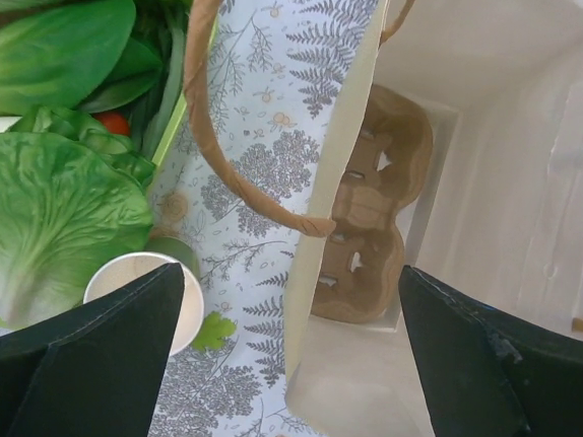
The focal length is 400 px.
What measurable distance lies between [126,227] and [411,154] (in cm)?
26.4

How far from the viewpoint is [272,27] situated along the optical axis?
1.354ft

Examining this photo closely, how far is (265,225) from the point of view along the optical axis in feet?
1.361

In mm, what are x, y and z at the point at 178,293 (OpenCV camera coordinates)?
(-41, 28, 146)

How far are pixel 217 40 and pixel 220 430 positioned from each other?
409mm

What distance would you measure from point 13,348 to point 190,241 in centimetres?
34.7

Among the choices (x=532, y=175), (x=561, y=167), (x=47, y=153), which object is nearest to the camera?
(x=561, y=167)

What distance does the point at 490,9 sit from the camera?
21.1 cm

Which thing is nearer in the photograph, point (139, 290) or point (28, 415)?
point (28, 415)

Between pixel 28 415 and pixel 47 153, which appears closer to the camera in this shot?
pixel 28 415

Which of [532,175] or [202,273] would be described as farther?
[202,273]

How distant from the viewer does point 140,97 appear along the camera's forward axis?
39.1 centimetres

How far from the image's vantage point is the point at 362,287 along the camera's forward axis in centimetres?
40.3

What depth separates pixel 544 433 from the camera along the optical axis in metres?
0.064

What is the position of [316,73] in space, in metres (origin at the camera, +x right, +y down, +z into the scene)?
(0.026, -0.150, 0.414)

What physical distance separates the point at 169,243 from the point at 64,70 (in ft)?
0.512

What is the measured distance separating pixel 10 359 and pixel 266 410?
398mm

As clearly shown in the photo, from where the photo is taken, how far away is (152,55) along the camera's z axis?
1.040ft

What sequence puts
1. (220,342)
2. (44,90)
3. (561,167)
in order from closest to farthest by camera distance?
(561,167) < (44,90) < (220,342)

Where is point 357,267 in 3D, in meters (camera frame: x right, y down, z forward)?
(0.068, 0.051, 0.414)

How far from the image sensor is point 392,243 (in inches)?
15.56

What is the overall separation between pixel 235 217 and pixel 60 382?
34.3 centimetres

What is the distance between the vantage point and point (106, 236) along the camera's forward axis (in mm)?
276
